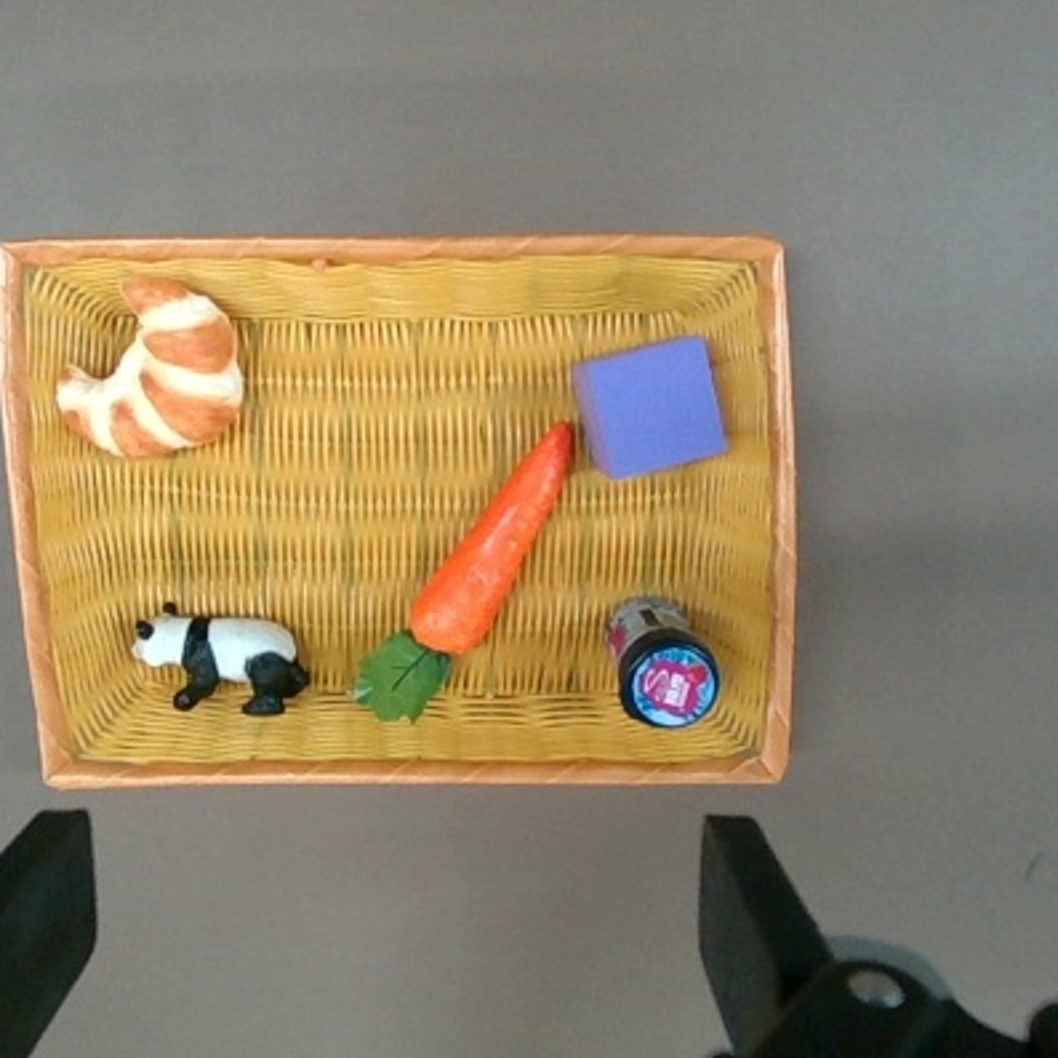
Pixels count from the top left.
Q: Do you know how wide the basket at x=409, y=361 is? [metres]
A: 0.277
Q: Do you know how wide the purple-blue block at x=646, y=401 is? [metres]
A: 0.068
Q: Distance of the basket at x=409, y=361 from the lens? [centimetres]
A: 57.8
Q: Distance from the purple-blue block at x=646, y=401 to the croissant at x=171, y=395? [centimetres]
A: 24.1
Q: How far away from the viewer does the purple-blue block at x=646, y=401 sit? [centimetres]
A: 51.5
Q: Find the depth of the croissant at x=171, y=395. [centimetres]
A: 53.0
